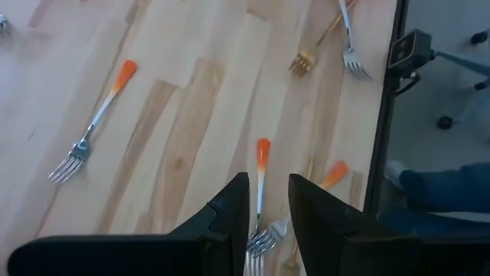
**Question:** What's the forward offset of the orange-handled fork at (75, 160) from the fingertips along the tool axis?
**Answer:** 173 millimeters

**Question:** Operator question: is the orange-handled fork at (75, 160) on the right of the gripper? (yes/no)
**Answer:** No

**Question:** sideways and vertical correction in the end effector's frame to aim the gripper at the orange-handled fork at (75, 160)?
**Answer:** Left: 218 millimeters / down: 69 millimeters

